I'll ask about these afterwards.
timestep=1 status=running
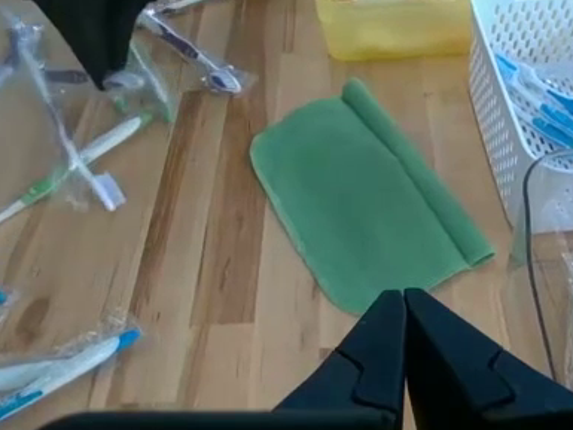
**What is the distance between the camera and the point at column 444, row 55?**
44.1 centimetres

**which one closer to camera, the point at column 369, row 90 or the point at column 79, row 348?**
the point at column 79, row 348

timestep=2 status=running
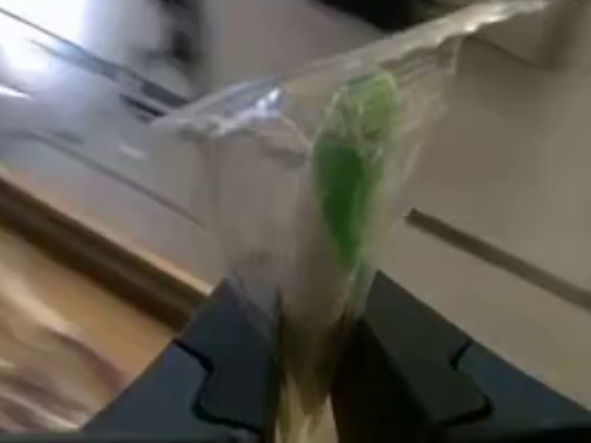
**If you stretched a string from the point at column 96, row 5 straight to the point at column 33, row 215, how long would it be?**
220.2 centimetres

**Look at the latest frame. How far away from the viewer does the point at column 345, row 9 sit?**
278.8 centimetres

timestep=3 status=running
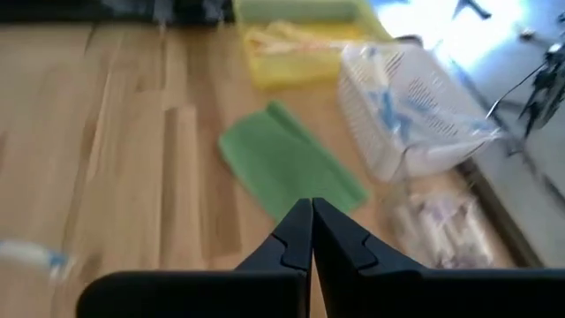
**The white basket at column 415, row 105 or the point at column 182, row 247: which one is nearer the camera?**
the point at column 182, row 247

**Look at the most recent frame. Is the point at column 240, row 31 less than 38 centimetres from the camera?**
no

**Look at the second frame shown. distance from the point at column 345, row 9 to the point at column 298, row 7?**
19.5 centimetres

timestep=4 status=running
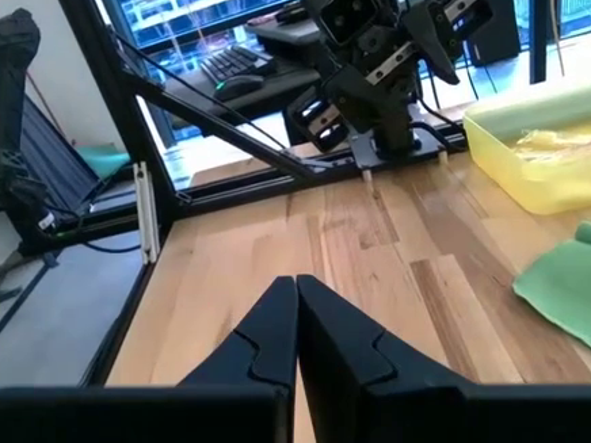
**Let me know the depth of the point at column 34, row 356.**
179.2 centimetres

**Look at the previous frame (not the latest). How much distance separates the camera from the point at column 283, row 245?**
6.8 centimetres

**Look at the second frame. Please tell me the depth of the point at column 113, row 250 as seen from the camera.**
42.4 centimetres

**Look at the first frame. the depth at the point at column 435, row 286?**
31.5 centimetres

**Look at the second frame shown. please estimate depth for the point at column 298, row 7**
272.2 centimetres

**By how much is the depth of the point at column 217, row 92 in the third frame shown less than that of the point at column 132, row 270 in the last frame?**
14.2 centimetres

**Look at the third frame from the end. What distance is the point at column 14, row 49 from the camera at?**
212.1 centimetres

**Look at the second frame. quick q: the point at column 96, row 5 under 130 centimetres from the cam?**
no

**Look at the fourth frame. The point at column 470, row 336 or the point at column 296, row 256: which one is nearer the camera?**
the point at column 470, row 336

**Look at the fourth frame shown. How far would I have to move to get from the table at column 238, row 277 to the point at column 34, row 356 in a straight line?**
173.1 centimetres

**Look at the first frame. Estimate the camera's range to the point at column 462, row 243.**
32.2 centimetres

